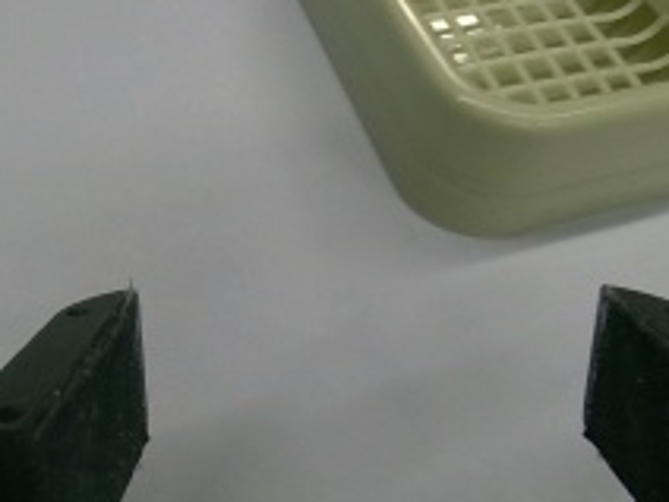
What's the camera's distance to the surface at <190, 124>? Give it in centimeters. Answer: 17.2
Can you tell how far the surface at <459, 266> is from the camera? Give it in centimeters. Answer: 15.5
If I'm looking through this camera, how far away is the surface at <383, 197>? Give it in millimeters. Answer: 165
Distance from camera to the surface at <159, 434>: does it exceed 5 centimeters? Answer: yes
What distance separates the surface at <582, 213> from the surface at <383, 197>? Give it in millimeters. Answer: 46
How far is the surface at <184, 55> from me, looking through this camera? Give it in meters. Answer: 0.187
